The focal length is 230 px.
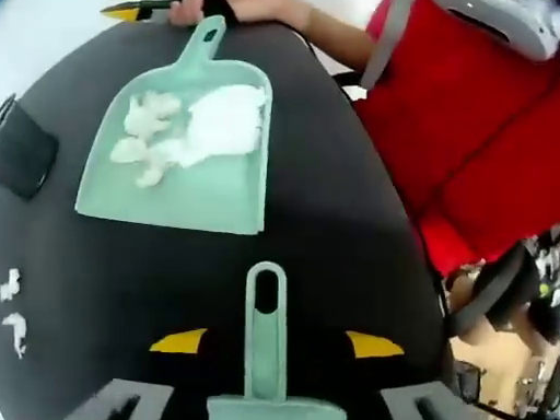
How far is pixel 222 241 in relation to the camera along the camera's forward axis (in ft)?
0.44

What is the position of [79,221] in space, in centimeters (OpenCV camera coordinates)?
(-16.0, 0.5, 13.2)

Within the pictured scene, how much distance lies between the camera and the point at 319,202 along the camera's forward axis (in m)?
0.15

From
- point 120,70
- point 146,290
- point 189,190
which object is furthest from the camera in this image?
point 120,70

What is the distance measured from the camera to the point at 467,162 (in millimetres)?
175

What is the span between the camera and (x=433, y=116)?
20.4 centimetres

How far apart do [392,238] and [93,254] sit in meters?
0.21

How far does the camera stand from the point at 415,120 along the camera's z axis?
0.23m

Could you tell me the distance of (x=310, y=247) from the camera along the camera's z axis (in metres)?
0.14

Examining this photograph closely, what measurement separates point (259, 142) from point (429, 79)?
225 millimetres

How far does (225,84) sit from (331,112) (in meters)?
0.09

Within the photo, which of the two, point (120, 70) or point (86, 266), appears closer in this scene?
point (86, 266)

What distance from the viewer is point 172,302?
119mm

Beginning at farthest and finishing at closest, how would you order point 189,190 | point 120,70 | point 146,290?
point 120,70
point 189,190
point 146,290

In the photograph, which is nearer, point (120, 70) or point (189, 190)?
point (189, 190)

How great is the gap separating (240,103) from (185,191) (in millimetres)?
69

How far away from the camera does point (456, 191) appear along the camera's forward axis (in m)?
0.20

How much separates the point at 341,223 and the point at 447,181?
0.16 meters

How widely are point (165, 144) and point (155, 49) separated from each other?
0.19m

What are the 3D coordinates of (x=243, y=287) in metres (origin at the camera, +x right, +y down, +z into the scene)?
(-0.021, 0.044, 0.125)

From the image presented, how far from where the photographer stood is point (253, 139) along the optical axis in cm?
14.5

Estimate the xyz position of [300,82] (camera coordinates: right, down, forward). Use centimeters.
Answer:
(1.8, -11.6, 18.7)

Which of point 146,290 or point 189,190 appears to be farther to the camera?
point 189,190
